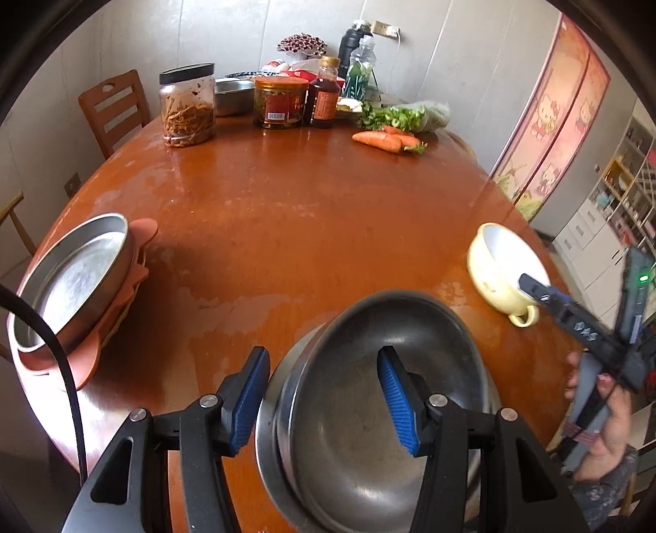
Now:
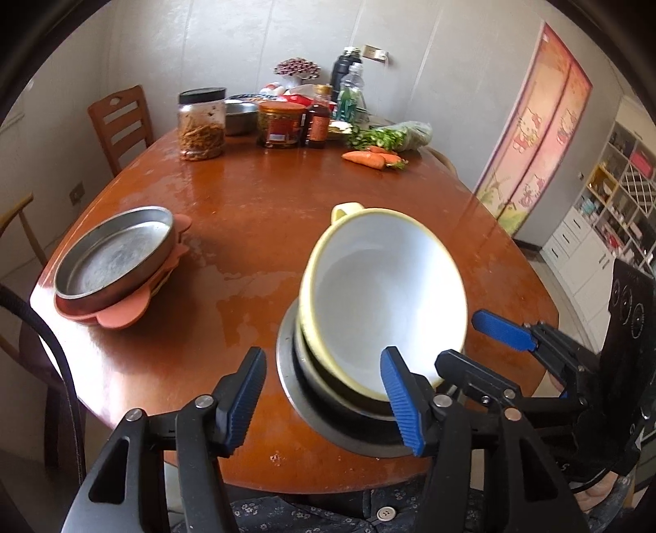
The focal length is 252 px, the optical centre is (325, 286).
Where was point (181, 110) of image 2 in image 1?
[163, 90]
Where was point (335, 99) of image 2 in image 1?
[344, 75]
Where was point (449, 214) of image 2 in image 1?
[475, 209]
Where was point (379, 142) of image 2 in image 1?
[395, 122]
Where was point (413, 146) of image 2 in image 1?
[430, 128]
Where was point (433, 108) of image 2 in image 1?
[449, 88]
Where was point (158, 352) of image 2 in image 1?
[125, 404]
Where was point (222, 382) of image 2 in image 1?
on the gripper
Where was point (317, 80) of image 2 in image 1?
[323, 56]
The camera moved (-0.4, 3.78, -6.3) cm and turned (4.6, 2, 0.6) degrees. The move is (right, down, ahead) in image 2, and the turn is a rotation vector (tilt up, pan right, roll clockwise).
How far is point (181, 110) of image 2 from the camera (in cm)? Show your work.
Match in image 1: (163, 90)
Lens distortion: too large to triangulate
Depth ≈ 31.1 cm
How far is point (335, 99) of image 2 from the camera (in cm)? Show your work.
Match in image 1: (344, 75)
Lens distortion: too large to triangulate
Depth ≈ 67.3 cm
